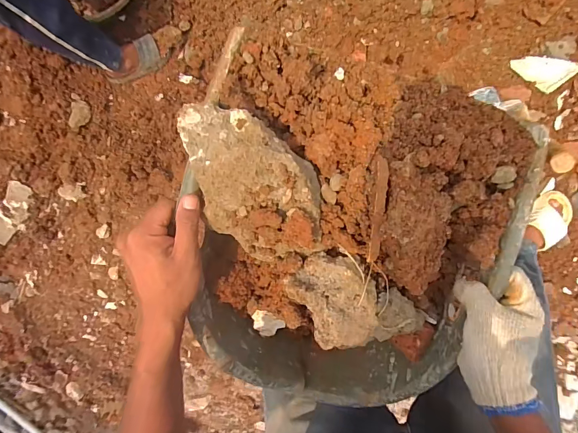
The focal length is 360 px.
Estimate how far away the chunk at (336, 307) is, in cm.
36.5
